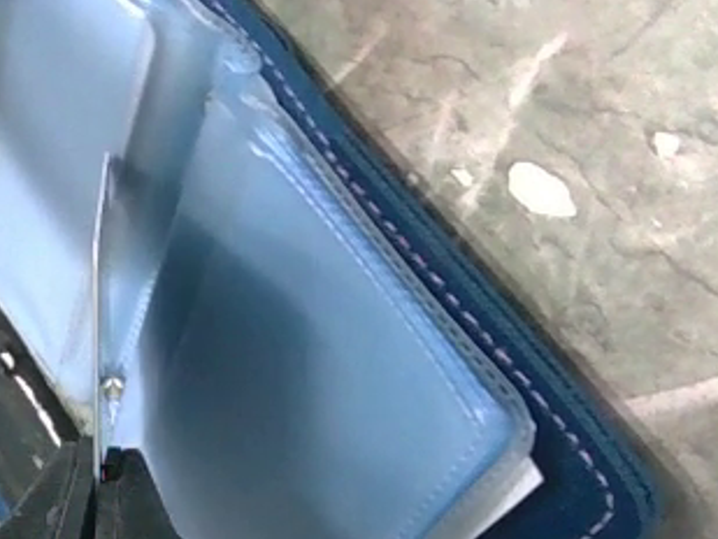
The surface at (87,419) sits 0.222 metres from the camera.
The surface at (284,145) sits 0.134 metres from the camera.
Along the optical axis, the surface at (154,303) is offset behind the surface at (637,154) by 0.058 metres.
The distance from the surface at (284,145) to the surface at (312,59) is 0.012 metres.
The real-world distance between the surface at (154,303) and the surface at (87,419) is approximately 0.069 metres.
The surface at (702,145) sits 0.103 metres from the camera.
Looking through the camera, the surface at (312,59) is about 0.137 metres away.
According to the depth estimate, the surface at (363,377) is 0.133 metres from the camera.
